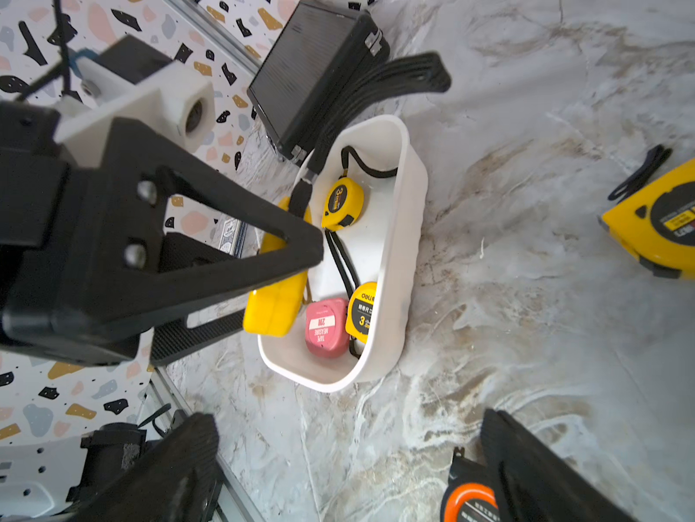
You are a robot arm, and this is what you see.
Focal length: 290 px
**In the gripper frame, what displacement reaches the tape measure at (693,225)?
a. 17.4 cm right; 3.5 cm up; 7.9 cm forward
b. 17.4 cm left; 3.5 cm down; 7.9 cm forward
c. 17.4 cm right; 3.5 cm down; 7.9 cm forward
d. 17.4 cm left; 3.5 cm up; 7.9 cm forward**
a. 17.4 cm right; 3.5 cm up; 7.9 cm forward

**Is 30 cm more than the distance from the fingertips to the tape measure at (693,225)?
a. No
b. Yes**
b. Yes

